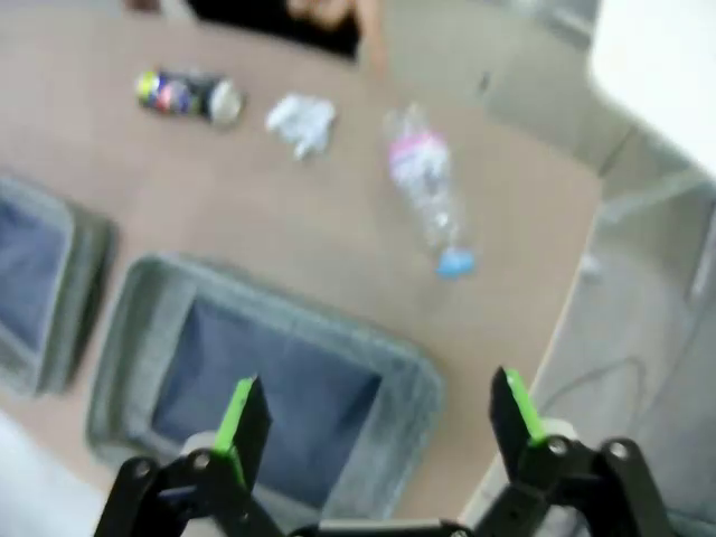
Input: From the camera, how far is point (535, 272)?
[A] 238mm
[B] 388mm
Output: B
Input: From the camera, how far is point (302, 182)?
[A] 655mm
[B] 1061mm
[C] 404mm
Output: C
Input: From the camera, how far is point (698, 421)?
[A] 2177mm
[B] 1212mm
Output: B
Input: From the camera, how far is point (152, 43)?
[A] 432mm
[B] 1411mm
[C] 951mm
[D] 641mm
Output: A
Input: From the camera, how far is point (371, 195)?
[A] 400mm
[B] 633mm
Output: A
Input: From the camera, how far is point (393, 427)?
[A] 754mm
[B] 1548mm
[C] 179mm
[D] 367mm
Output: D
